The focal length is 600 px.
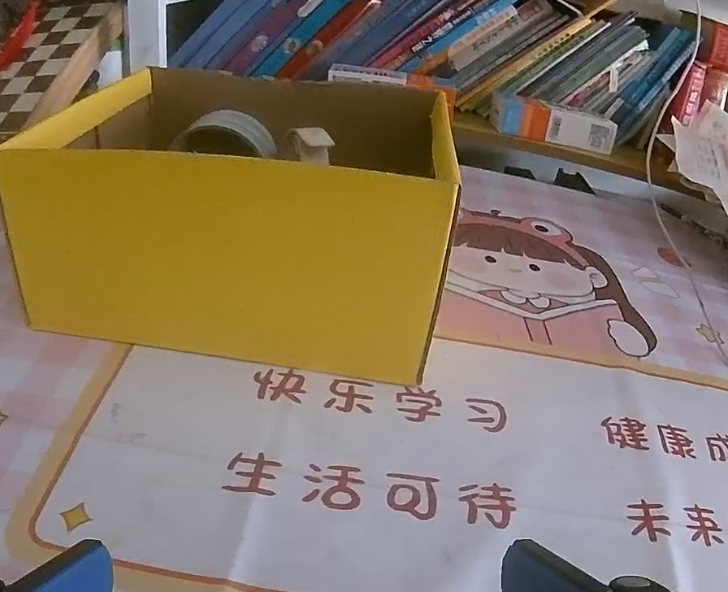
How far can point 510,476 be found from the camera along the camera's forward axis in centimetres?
28.2

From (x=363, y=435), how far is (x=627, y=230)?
1.394 feet

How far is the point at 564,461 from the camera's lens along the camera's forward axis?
29.6cm

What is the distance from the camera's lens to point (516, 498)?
270mm

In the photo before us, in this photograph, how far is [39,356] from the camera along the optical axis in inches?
12.33

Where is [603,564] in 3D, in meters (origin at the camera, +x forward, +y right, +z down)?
(0.241, 0.112, 0.117)

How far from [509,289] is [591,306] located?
0.07 m

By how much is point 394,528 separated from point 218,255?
0.15 meters

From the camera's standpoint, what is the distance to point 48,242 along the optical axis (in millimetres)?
297

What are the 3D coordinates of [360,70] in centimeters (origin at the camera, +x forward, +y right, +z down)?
(68.0, 0.0, -26.6)

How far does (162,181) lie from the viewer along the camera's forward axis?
27.5cm

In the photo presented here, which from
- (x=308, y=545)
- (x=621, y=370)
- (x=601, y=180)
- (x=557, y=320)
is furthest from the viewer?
(x=601, y=180)

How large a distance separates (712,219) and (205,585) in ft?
2.28

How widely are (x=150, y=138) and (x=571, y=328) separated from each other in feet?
1.19

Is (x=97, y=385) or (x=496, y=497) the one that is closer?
(x=496, y=497)

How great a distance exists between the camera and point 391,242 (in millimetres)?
284

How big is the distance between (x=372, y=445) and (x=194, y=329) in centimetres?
11.5

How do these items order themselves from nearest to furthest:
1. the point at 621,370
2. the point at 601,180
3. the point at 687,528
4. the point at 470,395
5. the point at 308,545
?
the point at 308,545 < the point at 687,528 < the point at 470,395 < the point at 621,370 < the point at 601,180

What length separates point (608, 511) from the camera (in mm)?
269

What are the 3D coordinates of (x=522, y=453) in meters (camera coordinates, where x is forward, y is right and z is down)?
(0.296, 0.082, 0.078)

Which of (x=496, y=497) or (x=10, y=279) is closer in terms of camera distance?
(x=496, y=497)

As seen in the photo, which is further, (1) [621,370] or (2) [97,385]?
(1) [621,370]

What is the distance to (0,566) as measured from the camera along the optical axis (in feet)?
0.65
